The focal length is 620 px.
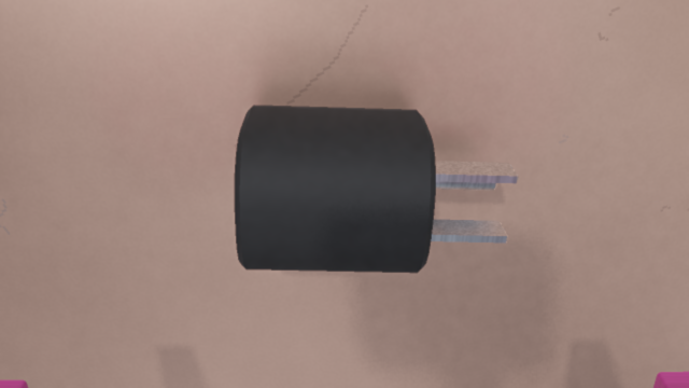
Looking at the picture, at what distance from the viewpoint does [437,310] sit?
15.8cm

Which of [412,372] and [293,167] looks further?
[412,372]

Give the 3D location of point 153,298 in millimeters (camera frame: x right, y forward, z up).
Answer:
(-47, 154, -26)

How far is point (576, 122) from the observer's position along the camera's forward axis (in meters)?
0.137

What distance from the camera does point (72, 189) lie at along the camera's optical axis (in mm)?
141

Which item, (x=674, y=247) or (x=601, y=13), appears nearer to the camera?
(x=601, y=13)

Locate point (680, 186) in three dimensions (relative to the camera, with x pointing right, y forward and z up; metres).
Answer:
(0.078, 0.144, 0.002)

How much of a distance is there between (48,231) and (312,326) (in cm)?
6.7

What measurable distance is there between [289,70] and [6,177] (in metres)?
0.068

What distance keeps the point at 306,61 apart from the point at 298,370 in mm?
82

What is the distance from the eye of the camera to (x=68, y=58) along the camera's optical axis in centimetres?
12.8

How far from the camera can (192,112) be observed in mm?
134

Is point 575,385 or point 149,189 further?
point 575,385

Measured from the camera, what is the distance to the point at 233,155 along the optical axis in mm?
138

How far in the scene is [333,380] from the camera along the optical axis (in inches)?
6.59

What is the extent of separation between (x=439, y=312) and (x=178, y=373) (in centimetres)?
7.1

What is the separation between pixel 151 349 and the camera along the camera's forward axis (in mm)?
161

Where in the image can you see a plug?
[348,190]
